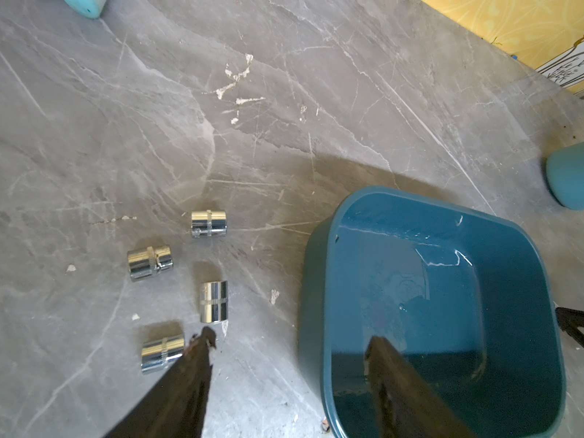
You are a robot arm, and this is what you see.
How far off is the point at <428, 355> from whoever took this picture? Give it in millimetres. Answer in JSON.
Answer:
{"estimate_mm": 245}
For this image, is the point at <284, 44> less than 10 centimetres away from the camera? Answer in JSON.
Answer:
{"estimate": false}
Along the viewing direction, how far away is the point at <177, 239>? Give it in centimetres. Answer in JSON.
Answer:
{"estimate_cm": 18.2}
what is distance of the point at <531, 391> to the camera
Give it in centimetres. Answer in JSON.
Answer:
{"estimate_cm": 22.9}
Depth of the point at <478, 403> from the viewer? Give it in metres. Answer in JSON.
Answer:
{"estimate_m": 0.237}
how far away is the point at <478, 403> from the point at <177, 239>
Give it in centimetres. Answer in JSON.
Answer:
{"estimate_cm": 30.4}
